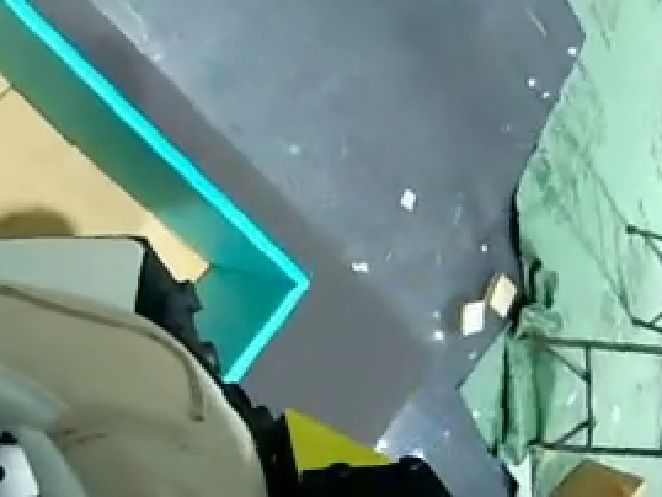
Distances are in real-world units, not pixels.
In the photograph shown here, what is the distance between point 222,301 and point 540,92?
195.7 centimetres

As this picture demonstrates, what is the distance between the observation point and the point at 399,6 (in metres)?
1.520

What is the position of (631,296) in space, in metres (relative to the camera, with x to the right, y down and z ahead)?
(1.671, 0.273, 2.536)

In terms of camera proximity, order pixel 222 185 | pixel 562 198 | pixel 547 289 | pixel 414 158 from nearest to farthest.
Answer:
pixel 222 185, pixel 414 158, pixel 547 289, pixel 562 198

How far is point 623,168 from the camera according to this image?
7.888ft

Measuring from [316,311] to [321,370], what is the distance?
59 millimetres

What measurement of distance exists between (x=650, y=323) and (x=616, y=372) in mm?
382

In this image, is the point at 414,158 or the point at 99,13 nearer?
the point at 99,13

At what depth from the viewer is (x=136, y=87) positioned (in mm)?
372

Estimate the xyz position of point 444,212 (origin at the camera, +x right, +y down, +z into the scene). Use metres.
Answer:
(0.366, -0.112, 1.657)

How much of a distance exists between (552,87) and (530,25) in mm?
270

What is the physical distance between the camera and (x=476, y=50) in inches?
67.70

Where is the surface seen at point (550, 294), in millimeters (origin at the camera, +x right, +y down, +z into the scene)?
(841, 176, 1867)

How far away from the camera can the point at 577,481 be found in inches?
91.17

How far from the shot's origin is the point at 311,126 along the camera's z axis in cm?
136.9

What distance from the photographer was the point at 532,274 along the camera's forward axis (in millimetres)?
1877

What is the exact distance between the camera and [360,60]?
1443 millimetres

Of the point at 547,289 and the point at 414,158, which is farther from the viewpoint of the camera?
the point at 547,289

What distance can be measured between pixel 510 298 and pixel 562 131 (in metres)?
0.767

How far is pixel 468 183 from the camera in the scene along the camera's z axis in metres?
1.712

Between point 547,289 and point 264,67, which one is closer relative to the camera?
point 264,67

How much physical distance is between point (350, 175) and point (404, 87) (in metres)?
0.350

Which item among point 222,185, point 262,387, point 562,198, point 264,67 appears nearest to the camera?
point 222,185
